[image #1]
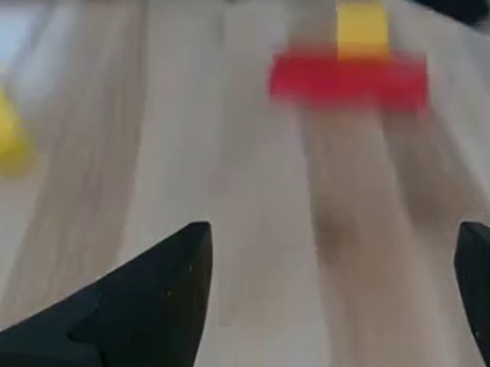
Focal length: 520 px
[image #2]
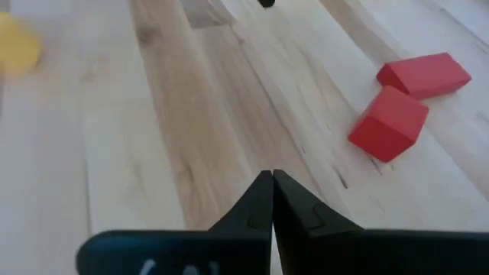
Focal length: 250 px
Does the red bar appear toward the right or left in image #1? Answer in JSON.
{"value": "right"}
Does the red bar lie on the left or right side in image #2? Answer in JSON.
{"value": "right"}
